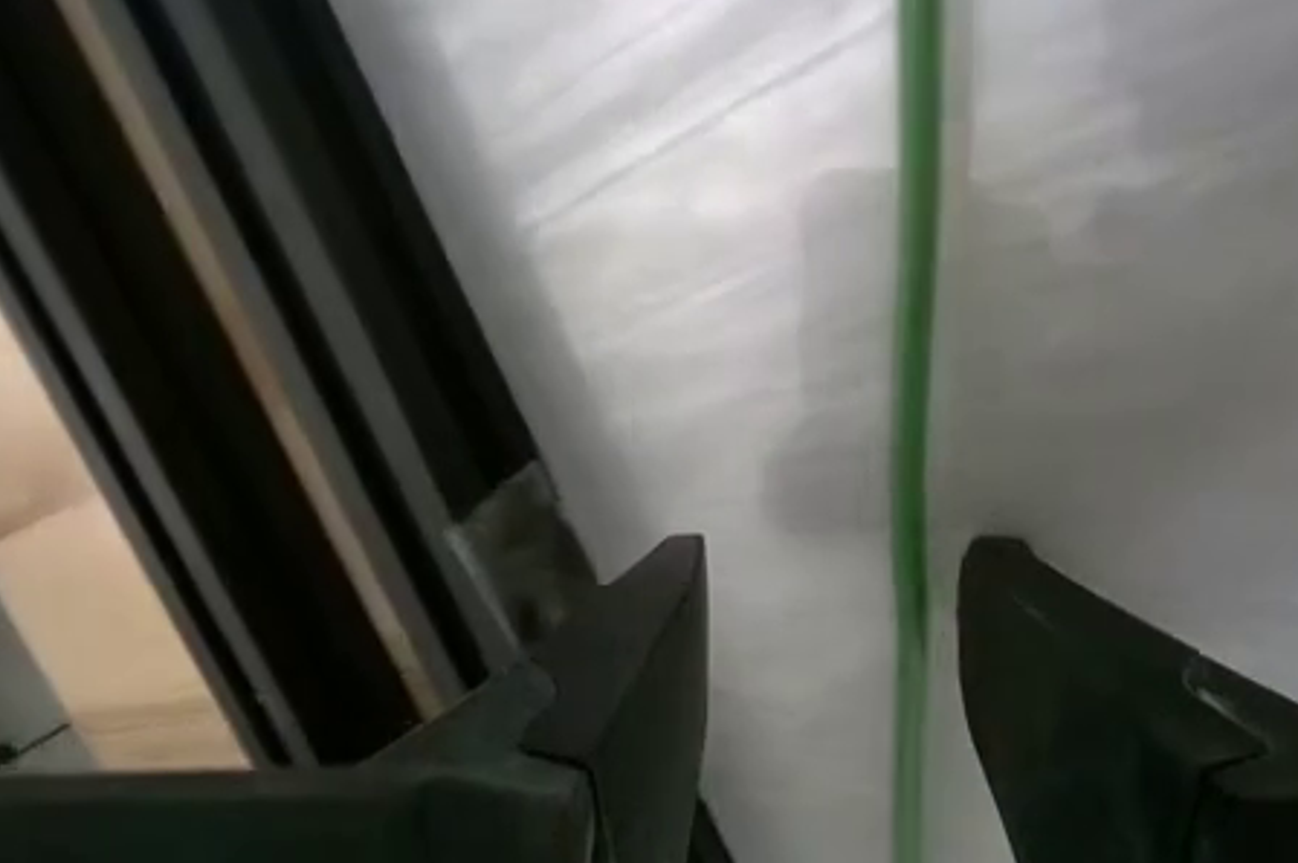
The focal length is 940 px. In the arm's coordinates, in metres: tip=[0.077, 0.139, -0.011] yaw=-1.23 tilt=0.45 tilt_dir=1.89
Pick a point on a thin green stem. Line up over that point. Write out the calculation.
Thin green stem: at (914, 351)
Where the gripper would land: (854, 556)
Error right in the image ≈ 0.006 m
Error up in the image ≈ 0.026 m
Image right, in the arm's axes = (cos(yaw), sin(yaw)) = (cos(-1.23), sin(-1.23)) = (0.334, -0.942)
Image up, in the arm's axes = (-sin(yaw), cos(yaw)) = (0.942, 0.334)
Move = error right × image right + error up × image up = 0.006 × (0.334, -0.942) + 0.026 × (0.942, 0.334) = (0.026, 0.003) m
Goal = tip + move = (0.077, 0.139) + (0.026, 0.003) = (0.103, 0.142) m
Distance to move = √(0.026² + 0.003²) = 0.026 m
Already lined up (within 0.02 m)? 0.026 ≥ 0.02, so no
